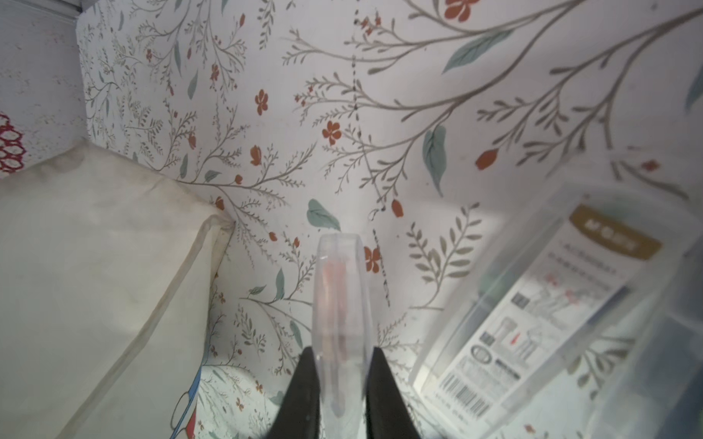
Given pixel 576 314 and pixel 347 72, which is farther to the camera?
pixel 347 72

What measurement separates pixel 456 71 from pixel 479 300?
0.102 metres

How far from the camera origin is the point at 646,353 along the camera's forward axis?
98 millimetres

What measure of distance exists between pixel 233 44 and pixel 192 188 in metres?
0.149

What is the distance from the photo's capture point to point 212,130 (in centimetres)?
24.4

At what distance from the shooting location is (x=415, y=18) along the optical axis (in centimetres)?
13.3

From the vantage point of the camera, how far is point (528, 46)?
0.110m

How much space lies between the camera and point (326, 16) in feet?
0.525

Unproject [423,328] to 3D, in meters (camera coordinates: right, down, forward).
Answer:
(0.042, 0.060, 0.154)

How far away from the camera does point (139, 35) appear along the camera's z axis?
302 millimetres

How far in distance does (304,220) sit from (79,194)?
0.164 metres

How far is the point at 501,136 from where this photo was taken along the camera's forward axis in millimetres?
120

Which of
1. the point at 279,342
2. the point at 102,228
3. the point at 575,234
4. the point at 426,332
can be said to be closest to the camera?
the point at 575,234

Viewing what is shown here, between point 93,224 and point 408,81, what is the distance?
0.226m

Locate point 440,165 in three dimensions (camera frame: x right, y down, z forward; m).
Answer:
(0.046, -0.026, 0.136)

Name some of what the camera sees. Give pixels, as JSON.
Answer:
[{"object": "clear compass set case", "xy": [338, 296]}]

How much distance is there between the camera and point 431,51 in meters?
0.131
